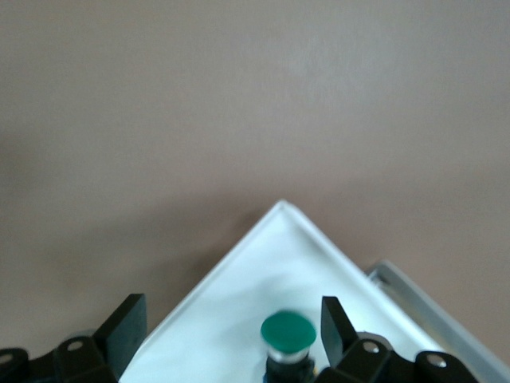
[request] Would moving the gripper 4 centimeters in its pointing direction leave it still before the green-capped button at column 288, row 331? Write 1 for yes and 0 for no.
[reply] 1
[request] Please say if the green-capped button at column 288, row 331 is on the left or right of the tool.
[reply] Right
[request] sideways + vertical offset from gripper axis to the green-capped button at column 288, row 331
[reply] Right 3.4 centimeters / down 4.8 centimeters
